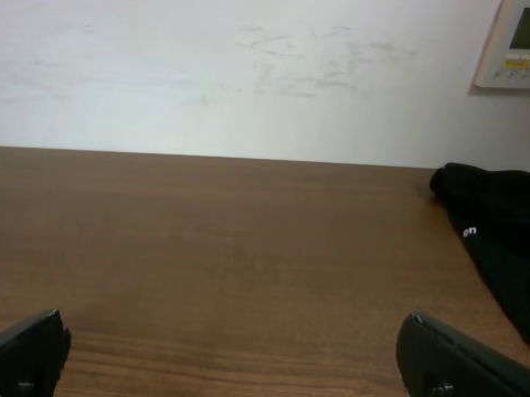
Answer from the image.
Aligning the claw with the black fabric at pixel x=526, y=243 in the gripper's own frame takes 0.32 meters to the right and 0.14 meters down.
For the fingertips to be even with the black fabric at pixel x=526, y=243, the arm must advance 0.27 meters.
